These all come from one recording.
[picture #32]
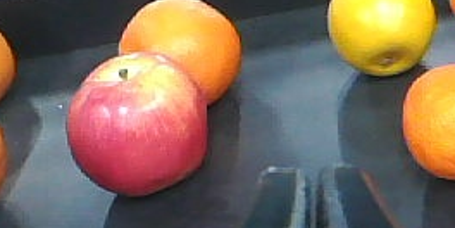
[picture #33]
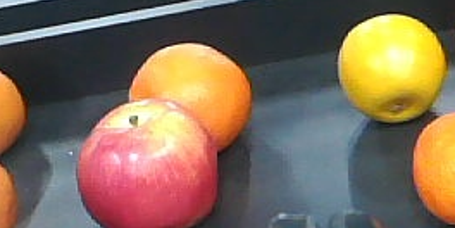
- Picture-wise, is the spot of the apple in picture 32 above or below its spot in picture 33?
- above
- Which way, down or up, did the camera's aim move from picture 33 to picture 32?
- down
